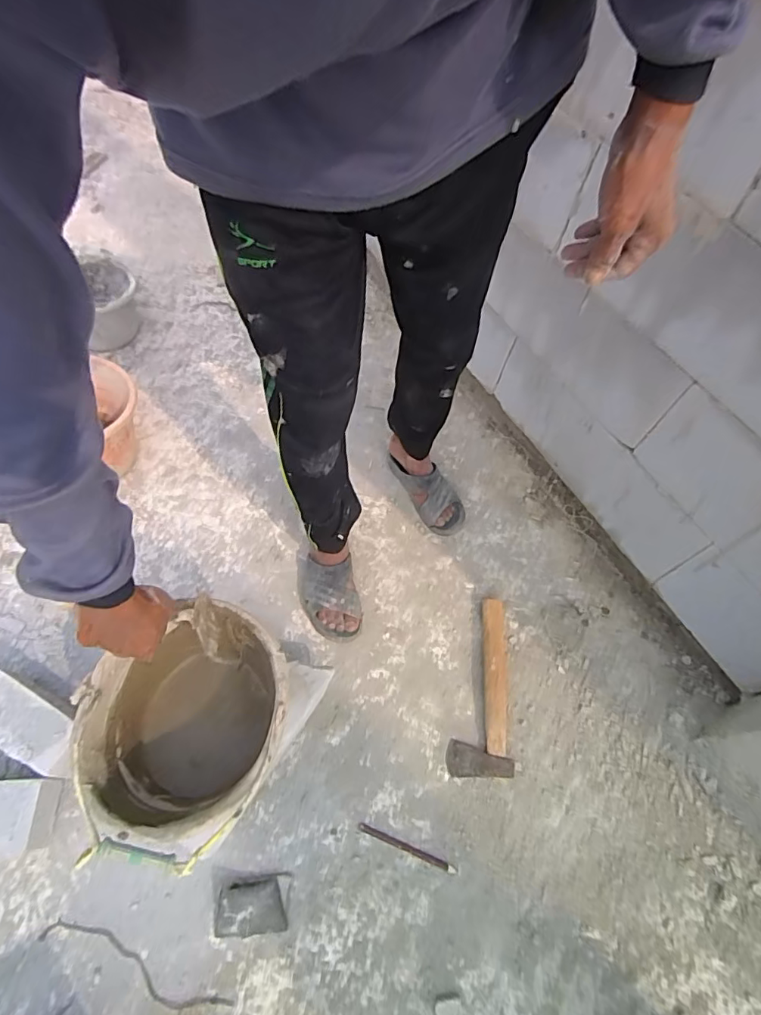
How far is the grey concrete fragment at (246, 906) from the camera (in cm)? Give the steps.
Opposite edges: (214, 908), (286, 908)
Actual size across the line of sight ≈ 11.3 cm
Size in the image = 286 − 214 = 72 px
Focal length ≈ 490 px
Distance from the camera = focal length × actual size ÷ size in the image = 490 × 11.3 ÷ 72 = 76.9 cm
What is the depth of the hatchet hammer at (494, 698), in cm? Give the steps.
Opposite edges: (483, 599), (482, 778)
Actual size across the line of sight ≈ 35.5 cm
Size in the image = √((483 − 482)² + (778 − 599)²) = 179 px
Distance from the camera = focal length × actual size ÷ size in the image = 490 × 35.5 ÷ 179 = 97.2 cm
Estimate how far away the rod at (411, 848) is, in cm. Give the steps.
Opposite edges: (358, 824), (456, 871)
Actual size across the line of sight ≈ 18.6 cm
Size in the image = √((456 − 358)² + (871 − 824)²) = 109 px
Distance from the camera = focal length × actual size ÷ size in the image = 490 × 18.6 ÷ 109 = 83.6 cm
